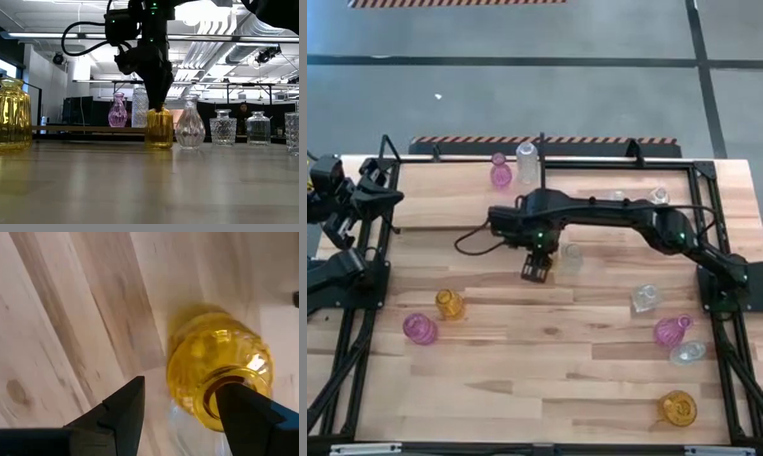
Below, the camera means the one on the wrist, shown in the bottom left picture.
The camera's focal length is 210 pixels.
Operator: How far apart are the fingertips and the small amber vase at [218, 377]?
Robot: Approximately 19 mm
